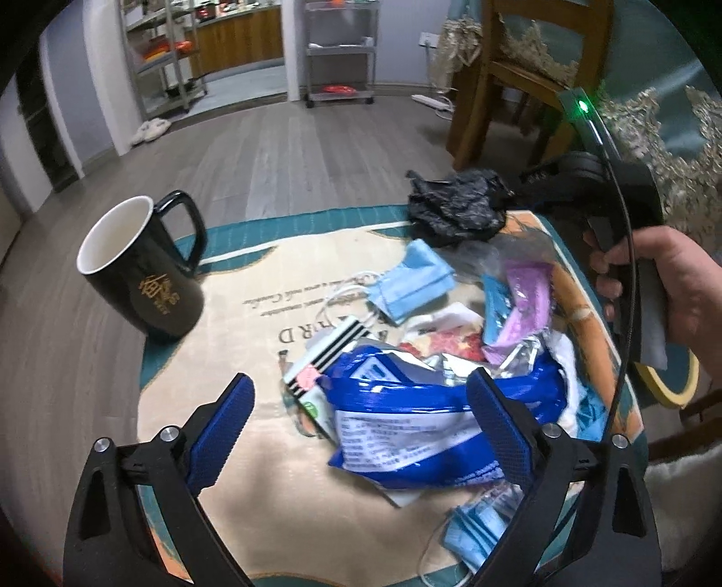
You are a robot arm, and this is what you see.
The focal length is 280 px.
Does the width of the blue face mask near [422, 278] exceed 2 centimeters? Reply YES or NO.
YES

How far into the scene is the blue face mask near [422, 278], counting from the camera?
The camera is 22.7 centimeters from the blue face mask near [422, 278].

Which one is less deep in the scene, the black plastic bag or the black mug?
Closer: the black mug

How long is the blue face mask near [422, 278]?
I'd guess 6.8 centimeters.

